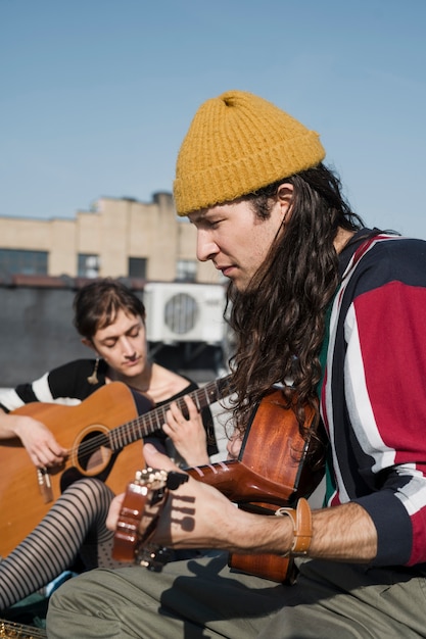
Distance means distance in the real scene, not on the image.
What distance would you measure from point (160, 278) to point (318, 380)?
143 ft

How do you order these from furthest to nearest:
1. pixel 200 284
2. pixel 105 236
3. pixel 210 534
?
pixel 105 236 > pixel 200 284 > pixel 210 534

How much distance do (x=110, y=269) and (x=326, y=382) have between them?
44.8 m

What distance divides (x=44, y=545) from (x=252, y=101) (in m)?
1.87

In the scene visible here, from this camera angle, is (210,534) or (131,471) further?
(131,471)

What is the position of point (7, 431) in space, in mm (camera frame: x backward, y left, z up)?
(-3809, 956, -521)

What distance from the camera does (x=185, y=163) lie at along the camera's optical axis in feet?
6.95

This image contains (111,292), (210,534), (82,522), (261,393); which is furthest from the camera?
(111,292)

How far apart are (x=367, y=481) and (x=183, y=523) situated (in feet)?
1.54

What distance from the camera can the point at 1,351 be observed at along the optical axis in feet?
34.9

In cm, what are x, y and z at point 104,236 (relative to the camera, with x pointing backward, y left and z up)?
(-4509, 597, 459)

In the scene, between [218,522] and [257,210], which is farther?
[257,210]

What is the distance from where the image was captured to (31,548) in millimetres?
3080

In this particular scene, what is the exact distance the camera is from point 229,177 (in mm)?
2002

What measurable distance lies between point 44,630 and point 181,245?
141ft

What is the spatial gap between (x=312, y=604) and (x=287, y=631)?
15cm

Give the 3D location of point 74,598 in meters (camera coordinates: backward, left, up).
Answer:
(-2.21, 0.38, -0.76)

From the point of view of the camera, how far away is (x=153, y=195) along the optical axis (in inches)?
1804

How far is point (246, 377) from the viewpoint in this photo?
7.23 ft

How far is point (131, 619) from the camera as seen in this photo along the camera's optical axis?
2.15 m

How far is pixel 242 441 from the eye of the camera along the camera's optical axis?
219cm

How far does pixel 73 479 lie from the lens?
3.67 m

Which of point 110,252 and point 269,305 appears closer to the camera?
point 269,305
